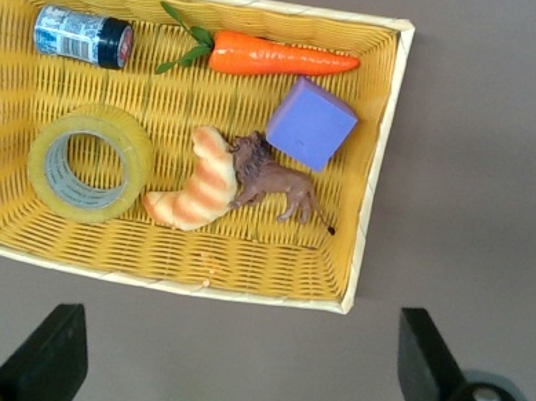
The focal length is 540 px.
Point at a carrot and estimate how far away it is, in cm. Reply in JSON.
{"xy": [239, 54], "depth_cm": 49.9}
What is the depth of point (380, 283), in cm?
59.0
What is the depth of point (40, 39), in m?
0.49
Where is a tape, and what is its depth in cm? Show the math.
Location: (84, 203)
Endpoints: (43, 200), (141, 126)
Size in pixels = √((141 - 43)² + (200 - 126)²) = 123 px
Actual size ≈ 12.0 cm
Distance from the camera = focal length · actual size / size in pixels = 540 · 12.0 / 123 = 52.7 cm
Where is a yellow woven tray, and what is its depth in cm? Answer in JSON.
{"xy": [254, 258], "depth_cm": 56.1}
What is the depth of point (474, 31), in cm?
52.2
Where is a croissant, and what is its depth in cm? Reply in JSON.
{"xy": [192, 207], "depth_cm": 53.9}
